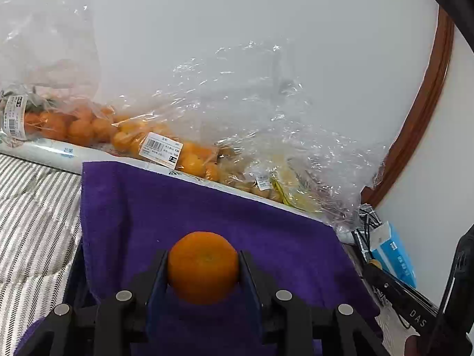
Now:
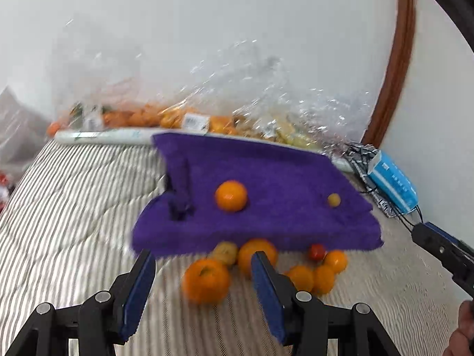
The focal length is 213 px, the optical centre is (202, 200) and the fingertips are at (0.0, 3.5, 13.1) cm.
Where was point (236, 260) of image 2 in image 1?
out of view
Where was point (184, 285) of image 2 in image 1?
out of view
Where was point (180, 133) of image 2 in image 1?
[132, 166]
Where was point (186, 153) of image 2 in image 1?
[131, 204]
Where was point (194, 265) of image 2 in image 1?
out of view
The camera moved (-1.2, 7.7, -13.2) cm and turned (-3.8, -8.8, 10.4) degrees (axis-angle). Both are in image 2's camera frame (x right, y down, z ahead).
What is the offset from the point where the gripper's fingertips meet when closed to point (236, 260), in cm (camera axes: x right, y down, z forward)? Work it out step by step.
In image 1: out of view, so can't triangulate
Depth ≈ 21.3 cm
Right of the camera ≈ 3.5 cm
Down from the camera ≈ 6.2 cm
From the fingertips = (right, down, depth) - fingertips = (3.5, 6.2, 21.3) - (0.0, 3.5, 13.1) = (3.5, 2.7, 8.2) cm
Would the fingertips close on that exact spot? no
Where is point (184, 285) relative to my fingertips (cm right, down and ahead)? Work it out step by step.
In image 1: out of view, so can't triangulate
Depth ≈ 17.5 cm
Right of the camera ≈ -1.5 cm
Down from the camera ≈ 7.3 cm
From the fingertips = (right, down, depth) - fingertips = (-1.5, 7.3, 17.5) - (0.0, 3.5, 13.1) = (-1.5, 3.8, 4.4) cm
Would the fingertips close on that exact spot? no
